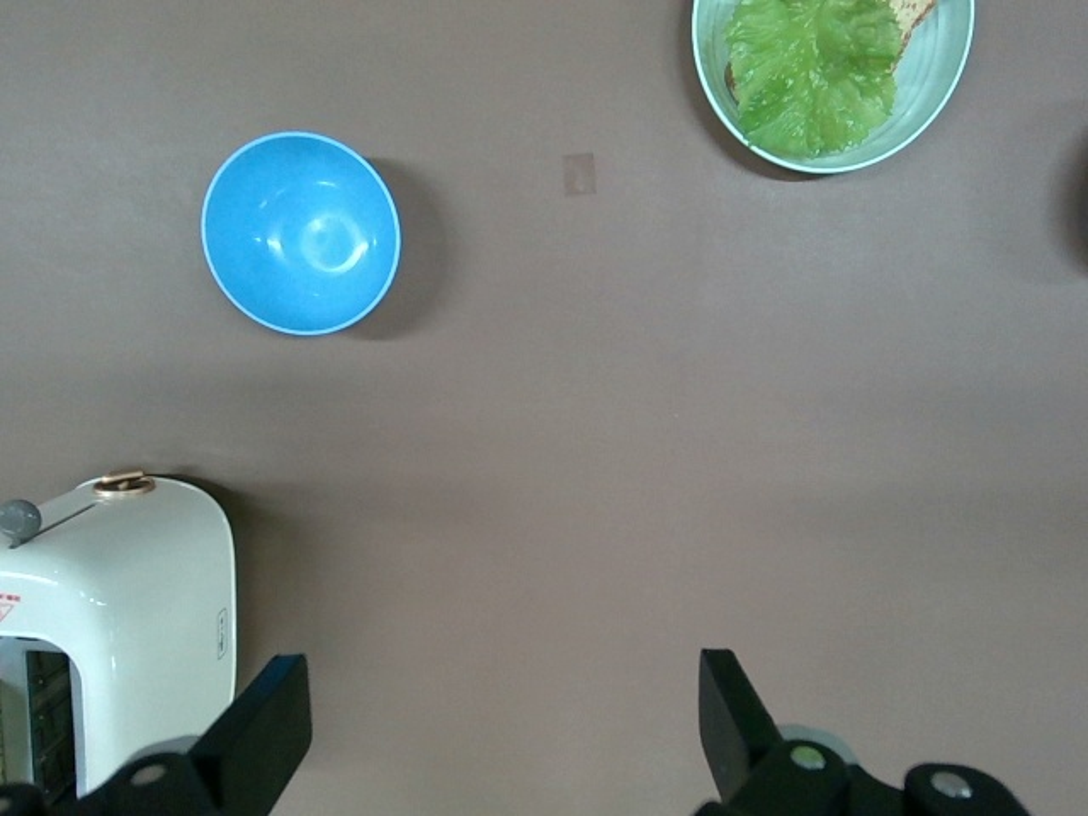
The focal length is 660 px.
Which side of the image, left or right, is nearer to the blue bowl seen at (300, 225)? Left.
If a crop mistakenly cut the part of the green bowl seen at (935, 58) out of the photo, which half was kept, right or left? Left.
Which side of centre, right or left, is the only one the part of the green bowl seen at (935, 58) is absent from? Left.
